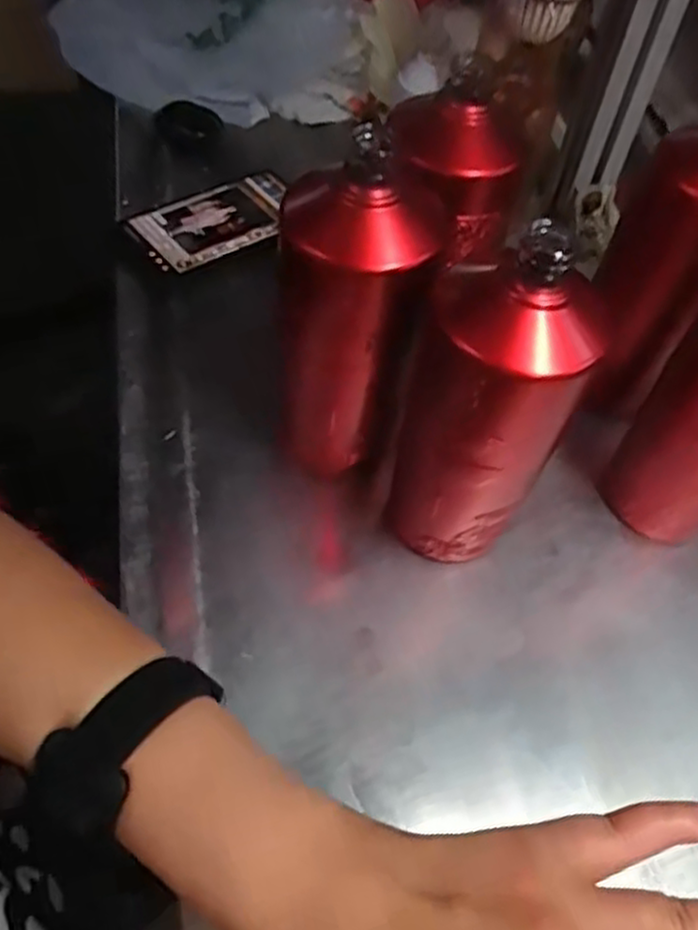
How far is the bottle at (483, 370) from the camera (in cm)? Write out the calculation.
Opposite edges: (547, 219), (455, 563)
Actual size ~ 18.7 cm
Size in pixels = sqrt((547 - 455)**2 + (563 - 219)**2) = 356 px
Focal length ~ 750 px
Distance from the camera = focal length * actual size / size in pixels = 750 * 18.7 / 356 = 39.4 cm
